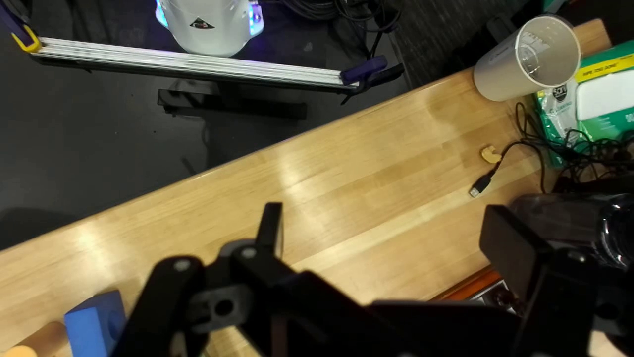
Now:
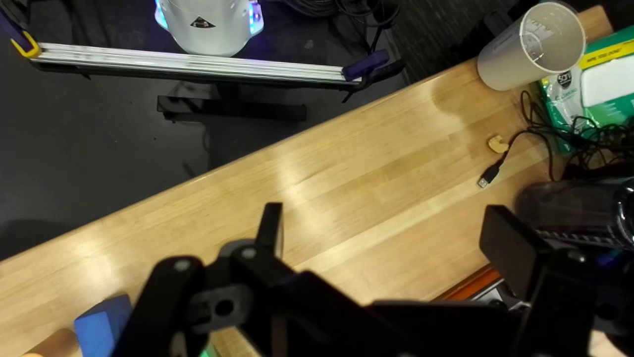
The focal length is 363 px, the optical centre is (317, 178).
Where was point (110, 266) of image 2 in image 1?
[102, 261]
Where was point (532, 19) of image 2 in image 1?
[529, 31]
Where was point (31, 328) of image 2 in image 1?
[23, 320]
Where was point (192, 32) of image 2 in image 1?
[192, 33]
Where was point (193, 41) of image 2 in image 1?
[192, 41]
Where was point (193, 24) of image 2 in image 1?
[192, 24]
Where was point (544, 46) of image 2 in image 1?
[540, 59]
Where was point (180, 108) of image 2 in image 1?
[180, 102]
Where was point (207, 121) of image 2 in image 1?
[207, 116]
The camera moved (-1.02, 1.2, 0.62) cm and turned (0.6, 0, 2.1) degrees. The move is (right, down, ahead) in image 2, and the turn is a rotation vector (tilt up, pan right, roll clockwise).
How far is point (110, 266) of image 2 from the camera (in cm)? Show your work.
Match in image 1: (102, 261)
Lens distortion: small
Corrected for the turn = (102, 261) rotated by (-0.6, 0, -2.1) degrees = (105, 273)
Parallax in y = 273 - 266 = 7 px, too small to triangulate
Depth by eye ≈ 49.5 cm
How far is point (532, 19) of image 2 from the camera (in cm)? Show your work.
Match in image 1: (529, 31)
Lens distortion: small
Corrected for the turn = (529, 31) rotated by (-0.6, 0, -2.1) degrees = (523, 28)
Parallax in x = 523 - 532 = -9 px, too small to triangulate
Depth by eye ≈ 53.5 cm
